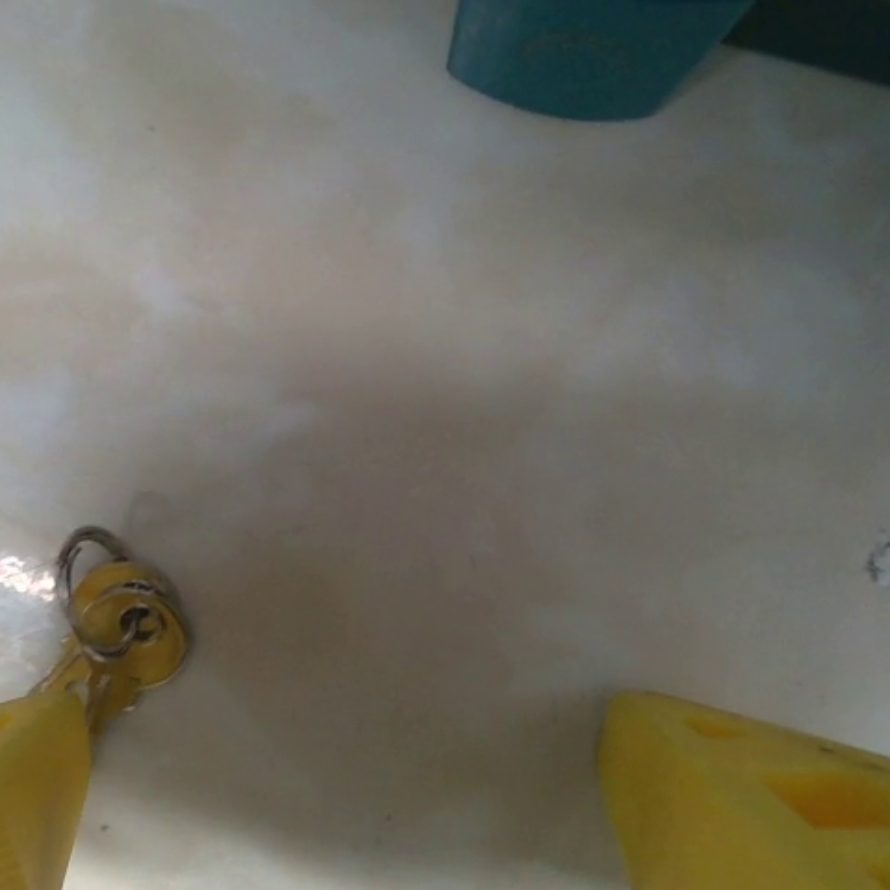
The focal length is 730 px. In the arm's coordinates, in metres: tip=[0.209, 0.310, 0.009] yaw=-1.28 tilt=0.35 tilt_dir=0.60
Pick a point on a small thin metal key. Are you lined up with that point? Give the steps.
Small thin metal key: pixel (128, 635)
Going straight down, the gripper lands at: (348, 719)
Gap right in the picture: about -0.028 m
Gap up in the picture: about 0.011 m
Picture right, in the arm's axes = (cos(yaw), sin(yaw)) = (cos(-1.28), sin(-1.28)) = (0.287, -0.958)
Picture up, in the arm's axes = (-sin(yaw), cos(yaw)) = (0.958, 0.287)
Move = gap right * picture right + gap up * picture up = -0.028 * (0.287, -0.958) + 0.011 * (0.958, 0.287) = (0.003, 0.030) m
New position = tip + move = (0.209, 0.310) + (0.003, 0.030) = (0.212, 0.340) m
Length of the move = sqrt(0.003^2 + 0.030^2) = 0.030 m
Lined up (within 0.02 m)? 0.030 >= 0.02, so no
